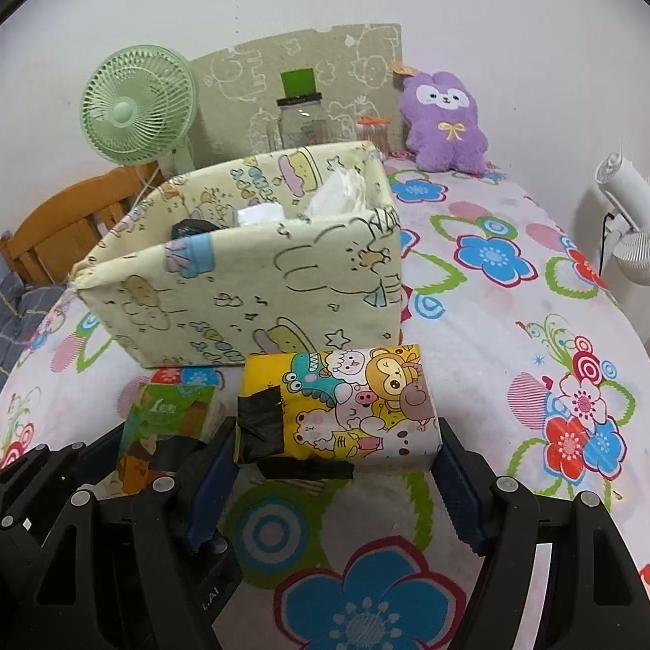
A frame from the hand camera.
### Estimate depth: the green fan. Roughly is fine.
It's about 287mm away.

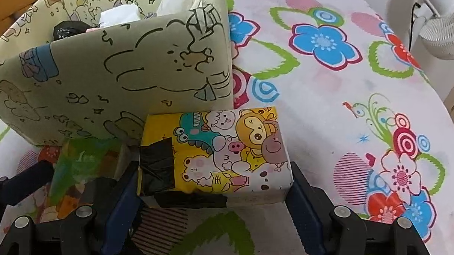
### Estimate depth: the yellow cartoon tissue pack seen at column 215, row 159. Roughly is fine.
It's about 107mm away.

